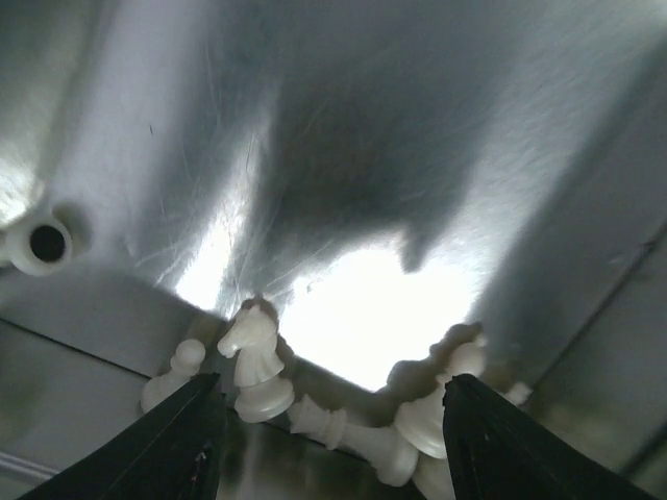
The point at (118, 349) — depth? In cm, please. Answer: Roughly 13.2 cm from the viewpoint.
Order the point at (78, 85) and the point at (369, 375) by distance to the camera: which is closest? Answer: Looks like the point at (78, 85).
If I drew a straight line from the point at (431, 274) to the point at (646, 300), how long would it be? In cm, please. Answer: About 6.6 cm apart.
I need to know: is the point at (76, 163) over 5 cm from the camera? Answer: yes
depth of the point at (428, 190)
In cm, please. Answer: 11.4 cm.
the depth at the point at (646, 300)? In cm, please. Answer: Around 12.3 cm.
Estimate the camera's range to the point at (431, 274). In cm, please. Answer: Around 12.2 cm.
